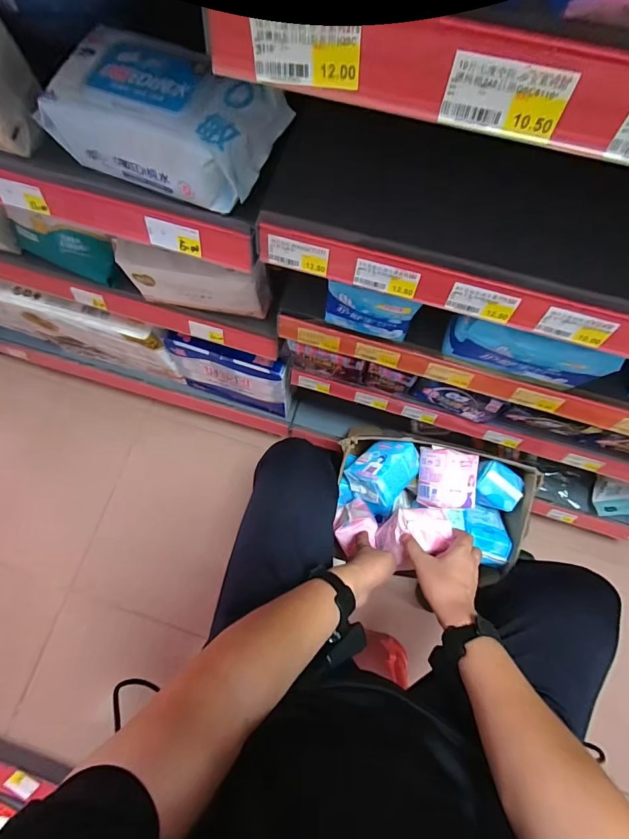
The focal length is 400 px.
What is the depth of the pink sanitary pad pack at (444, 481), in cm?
75.0
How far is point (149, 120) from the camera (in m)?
0.341
